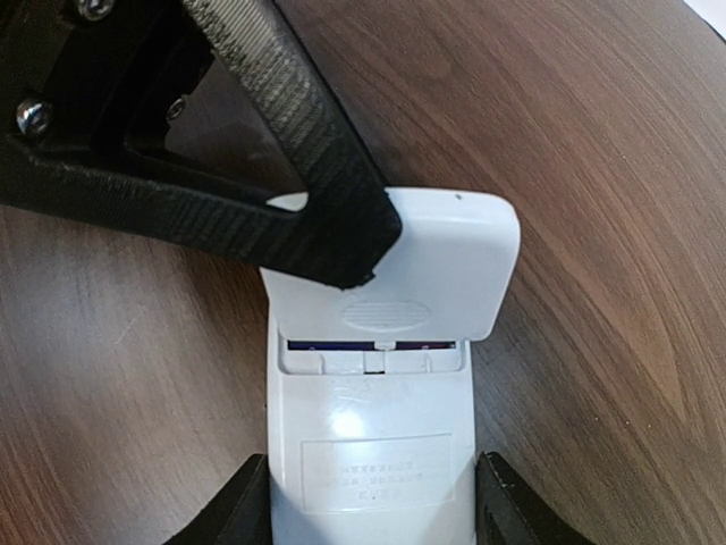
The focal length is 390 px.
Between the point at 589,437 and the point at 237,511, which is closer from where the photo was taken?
the point at 237,511

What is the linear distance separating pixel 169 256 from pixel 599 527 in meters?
0.177

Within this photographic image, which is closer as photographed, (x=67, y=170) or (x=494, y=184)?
(x=67, y=170)

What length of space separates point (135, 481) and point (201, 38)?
0.405 feet

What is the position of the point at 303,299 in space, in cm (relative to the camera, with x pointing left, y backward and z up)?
(1.3, -7.7, -0.6)

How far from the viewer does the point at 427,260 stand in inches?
2.73

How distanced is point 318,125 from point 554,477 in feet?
0.403

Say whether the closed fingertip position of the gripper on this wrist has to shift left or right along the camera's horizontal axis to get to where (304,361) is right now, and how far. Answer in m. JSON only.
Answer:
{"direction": "left", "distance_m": 0.017}

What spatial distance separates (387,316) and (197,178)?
0.046m

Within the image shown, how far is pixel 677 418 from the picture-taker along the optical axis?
0.371 ft

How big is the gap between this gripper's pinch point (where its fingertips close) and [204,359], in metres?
0.060

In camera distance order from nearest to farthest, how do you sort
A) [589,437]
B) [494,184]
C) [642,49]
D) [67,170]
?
[67,170]
[589,437]
[494,184]
[642,49]

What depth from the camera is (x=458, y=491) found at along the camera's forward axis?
0.276ft

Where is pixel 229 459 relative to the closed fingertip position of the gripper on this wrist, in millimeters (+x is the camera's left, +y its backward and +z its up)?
(42, -6, 0)

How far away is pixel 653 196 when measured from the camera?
14.7cm

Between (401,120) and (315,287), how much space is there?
96 mm

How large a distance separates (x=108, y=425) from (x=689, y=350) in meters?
0.223

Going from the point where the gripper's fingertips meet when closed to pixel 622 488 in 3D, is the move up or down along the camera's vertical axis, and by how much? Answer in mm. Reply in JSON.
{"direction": "down", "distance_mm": 25}

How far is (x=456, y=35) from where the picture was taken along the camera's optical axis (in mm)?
167

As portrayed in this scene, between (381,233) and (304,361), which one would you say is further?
(304,361)

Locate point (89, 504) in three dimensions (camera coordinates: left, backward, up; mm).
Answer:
(91, -85, -76)

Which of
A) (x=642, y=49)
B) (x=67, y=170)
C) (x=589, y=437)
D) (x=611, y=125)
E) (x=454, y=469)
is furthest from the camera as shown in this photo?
(x=642, y=49)

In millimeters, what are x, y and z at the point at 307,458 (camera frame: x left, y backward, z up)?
(14, -82, -44)

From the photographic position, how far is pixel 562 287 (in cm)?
12.6

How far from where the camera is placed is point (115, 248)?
11.5 cm

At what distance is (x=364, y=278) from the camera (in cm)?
6.6

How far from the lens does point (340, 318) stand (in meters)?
0.081
